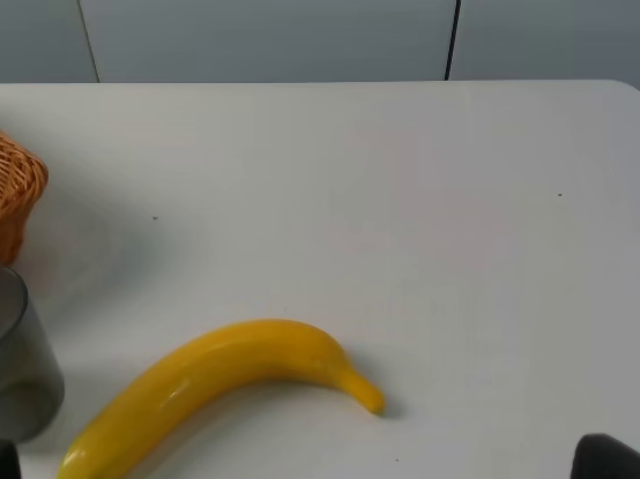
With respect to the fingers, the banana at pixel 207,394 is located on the left.
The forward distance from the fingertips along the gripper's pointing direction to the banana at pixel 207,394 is 263 mm.
